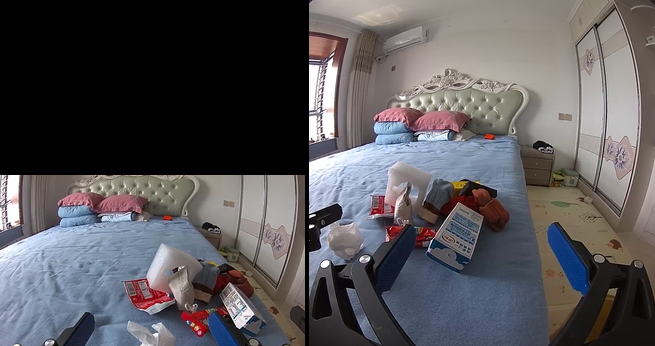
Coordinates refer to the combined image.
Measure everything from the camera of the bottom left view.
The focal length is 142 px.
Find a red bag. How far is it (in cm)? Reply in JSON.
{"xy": [149, 296], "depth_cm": 29.8}
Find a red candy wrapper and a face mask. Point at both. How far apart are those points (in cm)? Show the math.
Red candy wrapper: pixel (197, 321), depth ≈ 19.8 cm
Face mask: pixel (182, 290), depth ≈ 24.4 cm
Gap across the image ≈ 4.6 cm
Depth gap = 24.4 − 19.8 = 4.6 cm
Straight-line distance = √(gap across the image² + depth gap²) = √(4.6² + 4.6²) = 6.5 cm
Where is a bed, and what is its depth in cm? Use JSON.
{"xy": [47, 269], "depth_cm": 41.6}
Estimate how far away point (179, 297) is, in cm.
24.5
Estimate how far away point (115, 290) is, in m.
0.318
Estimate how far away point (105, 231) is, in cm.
97.0
